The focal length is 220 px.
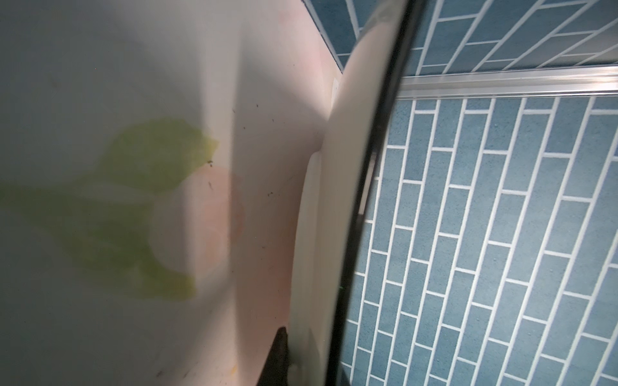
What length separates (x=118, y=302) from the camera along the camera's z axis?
0.061 metres

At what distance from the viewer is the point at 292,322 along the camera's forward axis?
80 mm

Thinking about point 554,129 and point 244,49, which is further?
point 554,129

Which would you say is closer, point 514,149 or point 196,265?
point 196,265

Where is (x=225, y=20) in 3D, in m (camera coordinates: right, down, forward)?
(-0.028, -0.067, 0.081)

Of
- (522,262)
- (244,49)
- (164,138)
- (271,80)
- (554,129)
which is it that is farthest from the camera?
(522,262)

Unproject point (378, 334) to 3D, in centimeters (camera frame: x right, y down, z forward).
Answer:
(19.1, 28.0, 52.7)

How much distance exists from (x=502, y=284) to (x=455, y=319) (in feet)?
0.361

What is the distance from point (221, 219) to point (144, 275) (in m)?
0.034

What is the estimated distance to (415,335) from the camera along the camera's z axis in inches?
19.46

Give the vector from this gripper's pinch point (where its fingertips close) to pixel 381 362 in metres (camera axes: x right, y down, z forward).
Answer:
(0.203, 0.300, 0.442)

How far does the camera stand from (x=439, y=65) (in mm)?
345

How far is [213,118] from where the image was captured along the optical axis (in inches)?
3.25

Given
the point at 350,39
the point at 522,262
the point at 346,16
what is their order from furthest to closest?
the point at 522,262 → the point at 350,39 → the point at 346,16

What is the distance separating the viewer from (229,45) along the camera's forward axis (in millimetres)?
84

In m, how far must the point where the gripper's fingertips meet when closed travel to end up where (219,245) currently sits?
0.051

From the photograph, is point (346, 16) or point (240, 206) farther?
point (346, 16)

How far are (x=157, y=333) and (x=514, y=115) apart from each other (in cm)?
54.5

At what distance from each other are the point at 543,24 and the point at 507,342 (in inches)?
19.43

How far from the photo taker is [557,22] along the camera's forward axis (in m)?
0.239

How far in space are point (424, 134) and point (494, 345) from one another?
42.2 cm

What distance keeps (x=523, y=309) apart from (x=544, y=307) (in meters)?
0.030

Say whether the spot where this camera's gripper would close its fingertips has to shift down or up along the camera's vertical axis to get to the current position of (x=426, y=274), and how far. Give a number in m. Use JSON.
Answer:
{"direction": "down", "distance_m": 0.077}

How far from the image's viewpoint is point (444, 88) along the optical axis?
0.393 meters

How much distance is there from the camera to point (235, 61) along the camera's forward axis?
8.8 centimetres

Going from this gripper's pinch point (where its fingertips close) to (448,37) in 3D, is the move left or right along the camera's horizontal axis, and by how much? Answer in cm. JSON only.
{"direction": "right", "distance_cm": 18.9}

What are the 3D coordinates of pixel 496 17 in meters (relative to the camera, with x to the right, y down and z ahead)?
(0.210, -0.195, 0.234)
